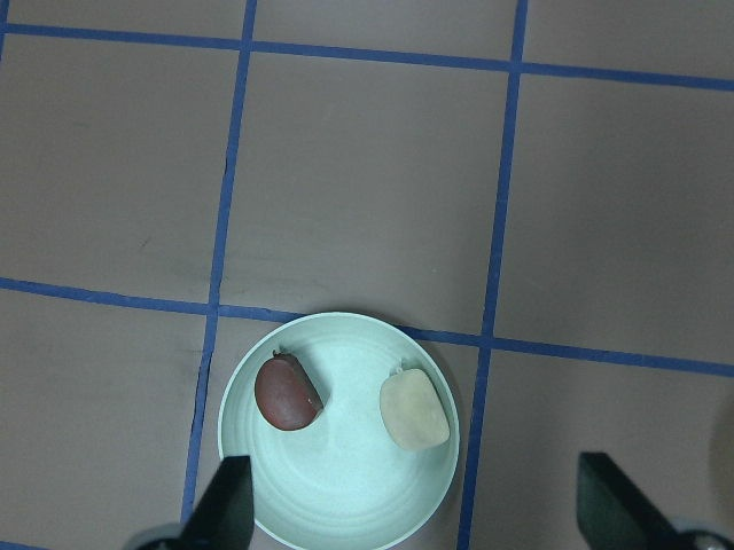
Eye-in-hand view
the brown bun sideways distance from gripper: 0.081 m left
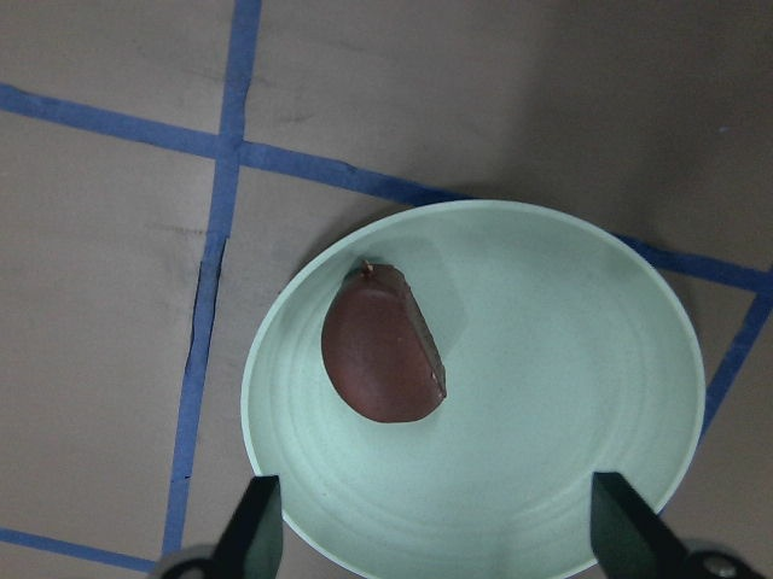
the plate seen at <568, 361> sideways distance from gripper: 0.069 m right
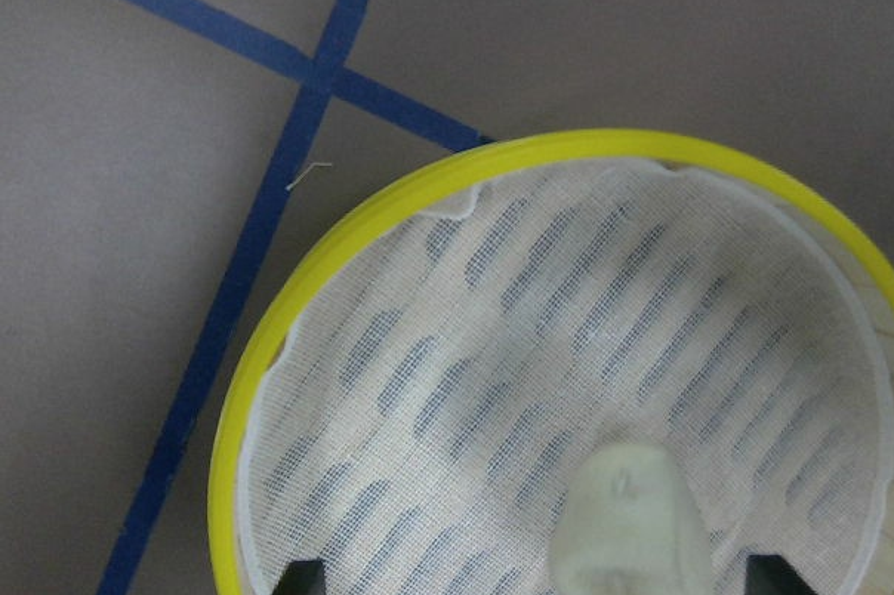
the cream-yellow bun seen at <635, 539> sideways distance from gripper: 0.043 m right
